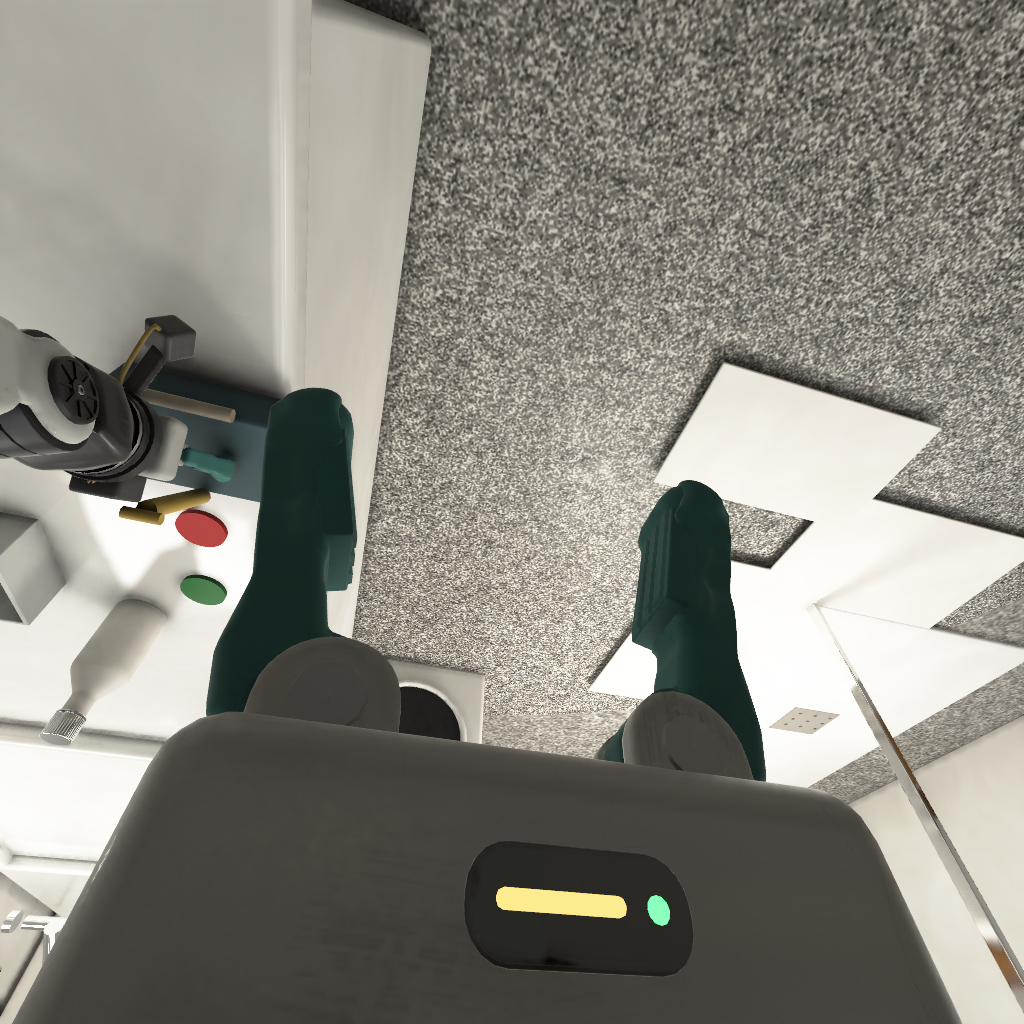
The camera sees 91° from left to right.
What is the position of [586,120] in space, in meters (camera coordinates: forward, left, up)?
(1.044, -0.154, 0.809)

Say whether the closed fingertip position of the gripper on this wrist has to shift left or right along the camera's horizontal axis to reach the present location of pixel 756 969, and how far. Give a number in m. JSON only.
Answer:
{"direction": "right", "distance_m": 0.020}

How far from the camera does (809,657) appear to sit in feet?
7.48

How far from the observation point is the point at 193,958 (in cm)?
3.2

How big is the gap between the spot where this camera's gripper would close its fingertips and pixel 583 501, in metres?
1.62

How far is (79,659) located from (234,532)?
0.25 m

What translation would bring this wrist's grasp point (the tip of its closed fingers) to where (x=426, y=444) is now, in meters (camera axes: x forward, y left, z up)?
(1.449, 0.265, 0.200)

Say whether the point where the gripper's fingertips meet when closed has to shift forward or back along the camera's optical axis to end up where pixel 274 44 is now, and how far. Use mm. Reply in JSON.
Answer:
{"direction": "forward", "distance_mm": 202}

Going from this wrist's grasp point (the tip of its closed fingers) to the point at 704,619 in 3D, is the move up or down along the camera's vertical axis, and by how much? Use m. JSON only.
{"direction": "down", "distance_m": 0.029}

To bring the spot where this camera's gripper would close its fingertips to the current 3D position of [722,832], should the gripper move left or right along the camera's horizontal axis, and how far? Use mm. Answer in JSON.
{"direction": "right", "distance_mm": 21}

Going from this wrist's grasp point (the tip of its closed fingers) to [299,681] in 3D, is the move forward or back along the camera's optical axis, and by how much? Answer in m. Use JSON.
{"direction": "back", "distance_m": 0.061}

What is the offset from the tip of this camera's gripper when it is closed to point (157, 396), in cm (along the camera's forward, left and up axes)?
(30.1, 29.7, 8.7)

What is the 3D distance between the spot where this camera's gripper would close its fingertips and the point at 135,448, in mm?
343

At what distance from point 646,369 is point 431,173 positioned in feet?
2.34

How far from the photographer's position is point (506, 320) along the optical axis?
4.320ft

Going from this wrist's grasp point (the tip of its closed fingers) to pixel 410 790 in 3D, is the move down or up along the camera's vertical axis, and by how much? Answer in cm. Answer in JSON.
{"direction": "down", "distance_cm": 3.3}

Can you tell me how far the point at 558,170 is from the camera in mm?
1101

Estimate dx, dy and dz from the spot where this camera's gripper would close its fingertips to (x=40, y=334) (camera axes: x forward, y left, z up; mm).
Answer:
(145, 249, 84)

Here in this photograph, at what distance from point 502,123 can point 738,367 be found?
0.81 metres

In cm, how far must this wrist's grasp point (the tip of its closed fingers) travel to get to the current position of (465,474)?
153.7
